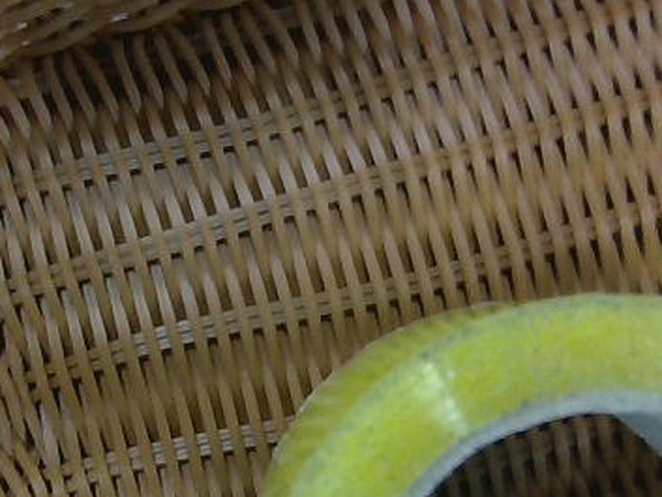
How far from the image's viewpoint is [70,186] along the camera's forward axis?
0.218 m

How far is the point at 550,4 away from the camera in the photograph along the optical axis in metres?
0.237

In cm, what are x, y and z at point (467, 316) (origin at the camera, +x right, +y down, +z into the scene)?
(2.1, 1.1, 14.1)

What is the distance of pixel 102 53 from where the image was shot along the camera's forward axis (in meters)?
0.221

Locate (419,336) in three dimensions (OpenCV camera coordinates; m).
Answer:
(0.014, 0.014, 0.144)

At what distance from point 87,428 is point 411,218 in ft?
0.326

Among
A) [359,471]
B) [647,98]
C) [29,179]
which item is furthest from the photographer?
[647,98]

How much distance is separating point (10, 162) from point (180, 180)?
44mm

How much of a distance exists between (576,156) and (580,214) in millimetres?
15

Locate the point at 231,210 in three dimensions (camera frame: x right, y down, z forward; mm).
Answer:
(-25, -10, 222)

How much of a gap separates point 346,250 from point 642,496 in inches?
3.85

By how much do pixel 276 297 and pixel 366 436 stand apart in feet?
0.309

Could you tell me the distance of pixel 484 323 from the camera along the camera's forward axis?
0.446 feet

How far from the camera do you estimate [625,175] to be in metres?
0.236

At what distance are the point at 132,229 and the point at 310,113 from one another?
55 mm

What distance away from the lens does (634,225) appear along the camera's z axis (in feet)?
0.775

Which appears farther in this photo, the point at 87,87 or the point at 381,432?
the point at 87,87

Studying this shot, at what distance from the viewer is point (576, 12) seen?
23.8cm

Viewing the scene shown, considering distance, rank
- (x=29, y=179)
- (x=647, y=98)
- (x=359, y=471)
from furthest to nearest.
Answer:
(x=647, y=98) > (x=29, y=179) > (x=359, y=471)

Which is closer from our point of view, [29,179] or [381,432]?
[381,432]

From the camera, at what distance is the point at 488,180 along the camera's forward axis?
0.757 feet

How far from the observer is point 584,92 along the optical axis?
23.6 cm

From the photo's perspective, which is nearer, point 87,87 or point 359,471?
point 359,471
